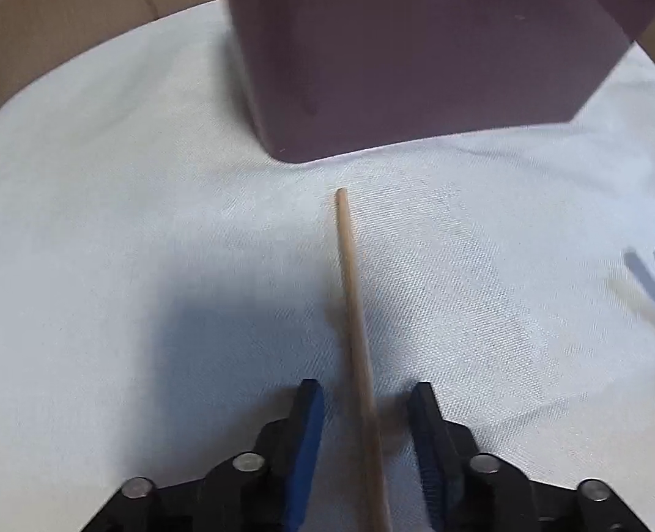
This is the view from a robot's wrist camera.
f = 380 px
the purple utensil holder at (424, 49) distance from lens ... 4.1 inches
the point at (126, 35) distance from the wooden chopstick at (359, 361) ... 10.9 inches
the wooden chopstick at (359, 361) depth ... 4.9 inches
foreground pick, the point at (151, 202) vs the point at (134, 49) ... the point at (151, 202)
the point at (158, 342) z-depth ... 5.1 inches
